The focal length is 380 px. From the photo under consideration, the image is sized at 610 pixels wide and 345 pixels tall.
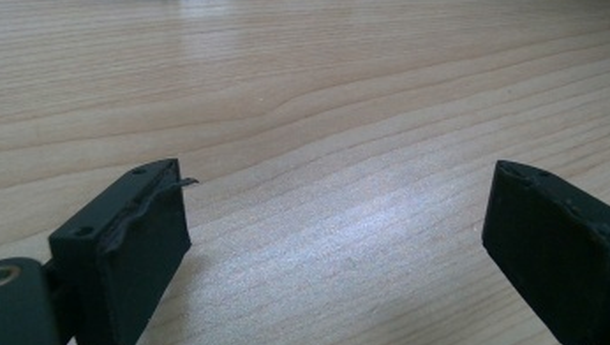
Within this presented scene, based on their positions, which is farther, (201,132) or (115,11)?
(115,11)

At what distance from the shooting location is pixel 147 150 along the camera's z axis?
0.426 feet

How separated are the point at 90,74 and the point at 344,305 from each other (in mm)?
123

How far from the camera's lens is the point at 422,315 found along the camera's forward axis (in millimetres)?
115

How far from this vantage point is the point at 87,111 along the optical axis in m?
0.134

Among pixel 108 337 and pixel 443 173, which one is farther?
pixel 443 173

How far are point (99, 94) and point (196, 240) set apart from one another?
68mm

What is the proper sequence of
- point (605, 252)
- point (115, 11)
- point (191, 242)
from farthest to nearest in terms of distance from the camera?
point (115, 11), point (191, 242), point (605, 252)

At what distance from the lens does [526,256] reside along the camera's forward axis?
85mm

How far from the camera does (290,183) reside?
13.3 cm

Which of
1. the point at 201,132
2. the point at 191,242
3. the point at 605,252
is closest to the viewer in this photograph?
the point at 605,252

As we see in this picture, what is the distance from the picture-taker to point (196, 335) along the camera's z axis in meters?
0.101

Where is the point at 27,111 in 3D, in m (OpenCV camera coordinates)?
(-0.093, -0.020, 0.130)

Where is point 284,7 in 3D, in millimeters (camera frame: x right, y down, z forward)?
(-10, -79, 186)

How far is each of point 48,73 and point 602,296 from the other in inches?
6.83

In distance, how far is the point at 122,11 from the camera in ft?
0.540

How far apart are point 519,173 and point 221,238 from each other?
84 millimetres

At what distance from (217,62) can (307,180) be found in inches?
2.54

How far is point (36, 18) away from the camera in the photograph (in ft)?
0.503

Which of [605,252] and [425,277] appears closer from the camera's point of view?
[605,252]

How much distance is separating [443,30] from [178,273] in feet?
0.578

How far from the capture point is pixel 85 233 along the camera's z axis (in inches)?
2.58

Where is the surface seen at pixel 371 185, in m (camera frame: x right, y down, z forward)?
(0.024, 0.005, 0.138)
